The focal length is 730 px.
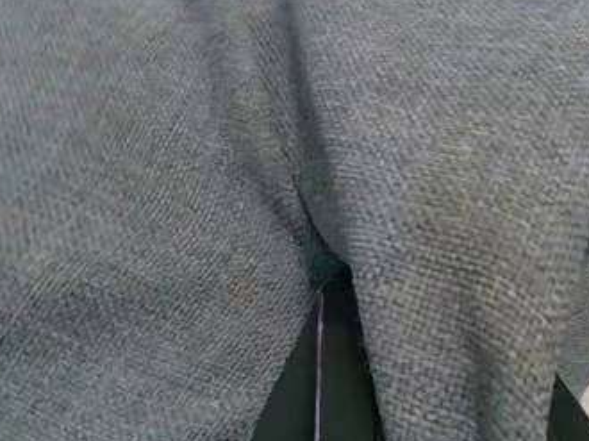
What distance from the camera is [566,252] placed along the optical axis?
0.076 metres

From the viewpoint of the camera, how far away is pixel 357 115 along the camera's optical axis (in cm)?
9.1

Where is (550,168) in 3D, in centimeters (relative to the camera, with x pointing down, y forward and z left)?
(-0.6, 8.2, -3.0)

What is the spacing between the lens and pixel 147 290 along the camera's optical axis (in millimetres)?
97

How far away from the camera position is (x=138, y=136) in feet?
0.353

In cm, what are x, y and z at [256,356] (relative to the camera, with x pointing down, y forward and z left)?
(1.8, 9.9, 0.5)

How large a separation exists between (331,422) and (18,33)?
0.252 feet

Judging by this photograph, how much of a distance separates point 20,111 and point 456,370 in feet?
0.227

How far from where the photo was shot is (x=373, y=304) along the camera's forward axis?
7.6 centimetres

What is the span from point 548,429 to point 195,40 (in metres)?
0.082

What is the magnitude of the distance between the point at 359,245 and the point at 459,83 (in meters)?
0.028

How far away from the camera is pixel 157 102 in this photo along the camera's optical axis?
0.366ft

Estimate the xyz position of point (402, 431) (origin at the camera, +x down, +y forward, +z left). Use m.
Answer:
(0.020, 0.069, -0.010)

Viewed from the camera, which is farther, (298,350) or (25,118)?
(25,118)

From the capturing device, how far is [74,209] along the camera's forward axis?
9.8 centimetres

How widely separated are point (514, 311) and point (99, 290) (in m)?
0.052

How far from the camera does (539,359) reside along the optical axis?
0.069 metres

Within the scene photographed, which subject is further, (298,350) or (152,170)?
(152,170)

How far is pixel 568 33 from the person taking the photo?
0.102 meters

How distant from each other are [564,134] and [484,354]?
32mm
